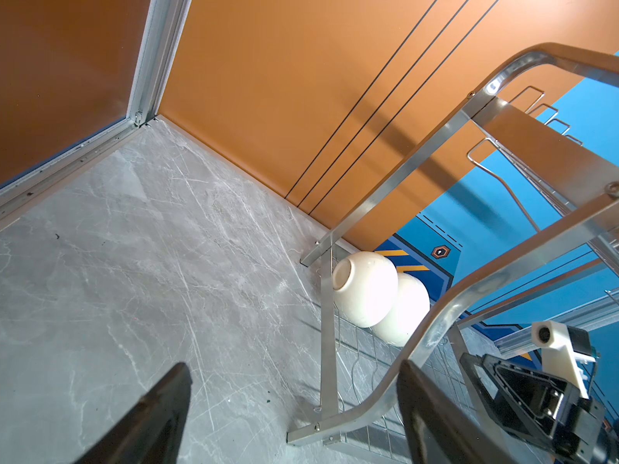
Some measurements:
(1) Does the camera see the spot at [290, 280] from a shorter distance than the spot at [97, 173]? True or false?
Solution: False.
(2) Distance of the spot at [592, 280] from the lens? Roughly is fine.
Solution: The camera is 719 mm from the spot at [592, 280].
(3) How far from the camera would you say the spot at [229, 239] is? Roughly is fine.
Solution: 420 mm, roughly.
(4) What distance is the spot at [252, 235] from the camera at? Roughly is fine.
Solution: The depth is 458 mm.
(5) which one closer to camera, the spot at [273, 305] or the spot at [166, 398]?
Solution: The spot at [166, 398] is closer to the camera.
(6) Distance from the spot at [592, 280] to the spot at [97, 173]? Roughly is fine.
Solution: Roughly 1112 mm in a straight line.
(7) need distance the spot at [229, 239] to the spot at [252, 235]
Roughly is fine.
Solution: They're about 48 mm apart.
